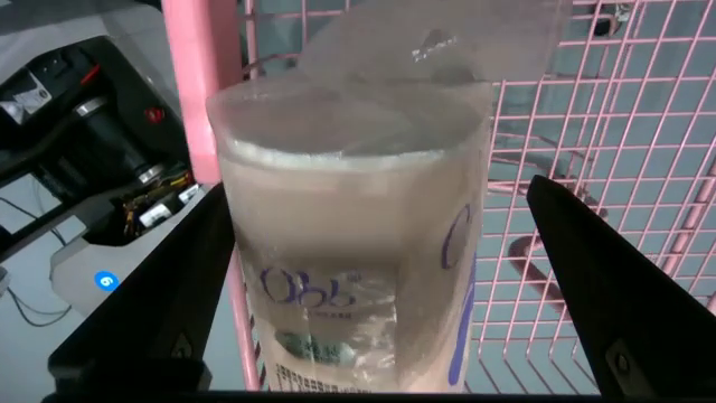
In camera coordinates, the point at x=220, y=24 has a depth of 4.3 inches.
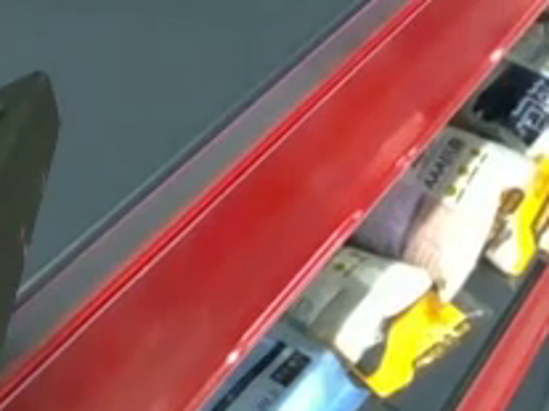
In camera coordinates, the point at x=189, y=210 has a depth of 7.8 inches.
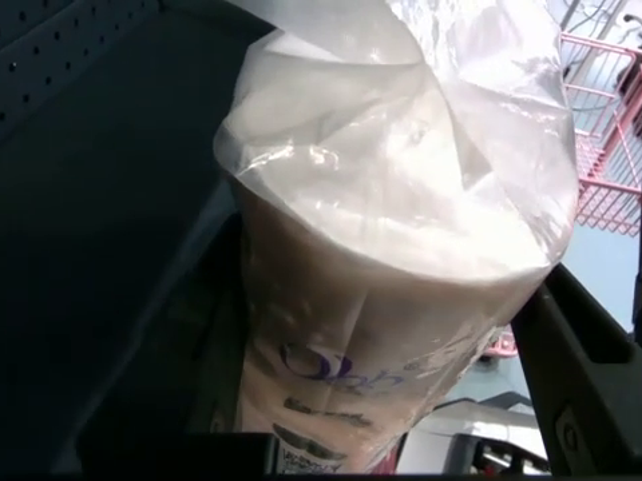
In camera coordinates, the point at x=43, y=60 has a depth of 13.5 inches.
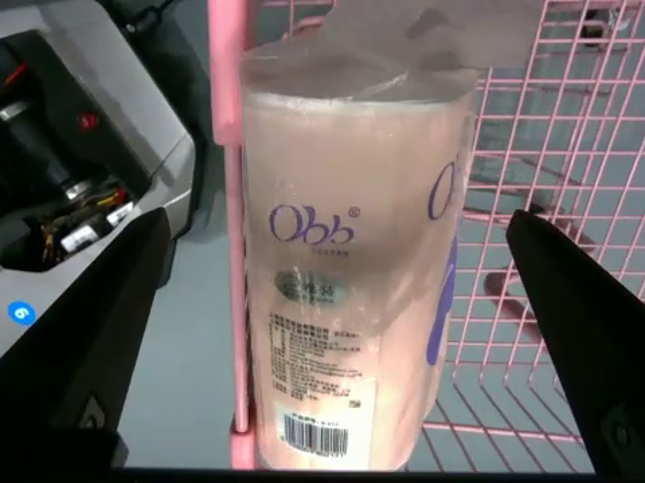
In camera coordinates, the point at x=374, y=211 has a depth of 5.3 inches.
